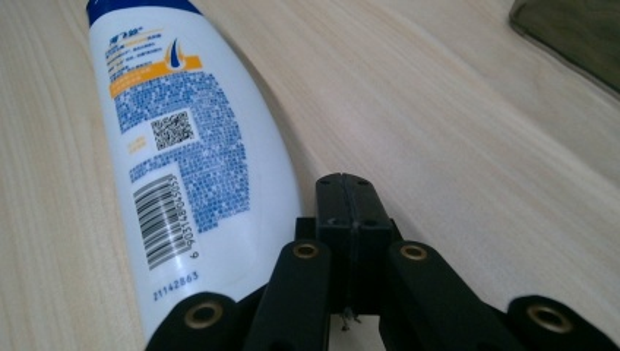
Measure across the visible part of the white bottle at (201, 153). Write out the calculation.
Physical size ≈ 6.3 cm
Edges: (114, 170), (280, 139)
Apparent size = sqrt((280 - 114)^2 + (170 - 139)^2) = 169 px
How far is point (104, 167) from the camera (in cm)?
14.6
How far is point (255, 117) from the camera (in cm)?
12.3
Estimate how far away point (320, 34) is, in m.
0.165
